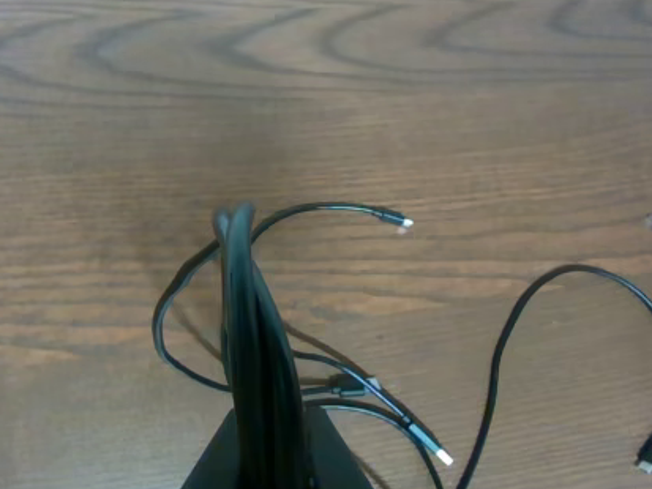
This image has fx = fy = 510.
(1) Judge whether the spot at [193, 401] lies more than 200 millimetres away from the camera. Yes or no?
Solution: yes
(2) Tell me the distance from the viewpoint to the spot at [74, 264]. I need it in millimeters. No need to be exact.
Solution: 354 millimetres
(3) How far is the spot at [457, 84] away from the spot at [494, 314], in millimeters? No need to be exact.
Solution: 210 millimetres
